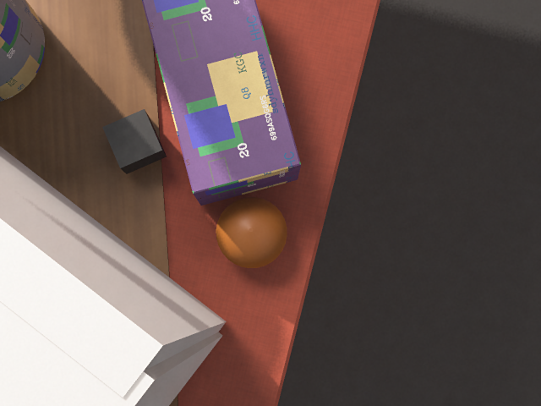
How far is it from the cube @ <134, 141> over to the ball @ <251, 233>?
Just about 3.6 in.

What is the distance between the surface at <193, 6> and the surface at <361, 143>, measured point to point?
It comes to 38.1 in.

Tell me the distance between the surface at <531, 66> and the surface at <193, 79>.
About 42.2 in apart.

